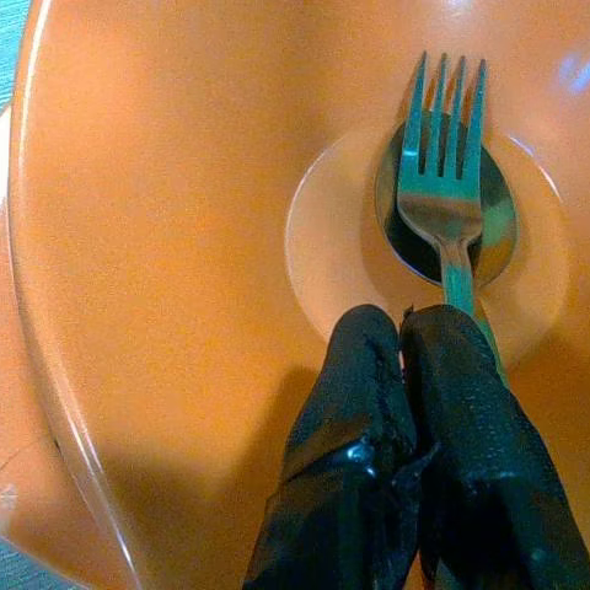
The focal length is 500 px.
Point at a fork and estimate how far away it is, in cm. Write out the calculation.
Pixel: (438, 197)
Opposite edges: (398, 183), (480, 185)
Apparent span = √((480 - 398)² + (185 - 183)²) = 82 px
Real span ≈ 2.5 cm
Depth = focal length × real span / apparent span = 500 × 2.5 / 82 = 15.2 cm
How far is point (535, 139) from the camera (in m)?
0.165
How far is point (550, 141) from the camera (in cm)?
16.4
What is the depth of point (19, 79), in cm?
9.3
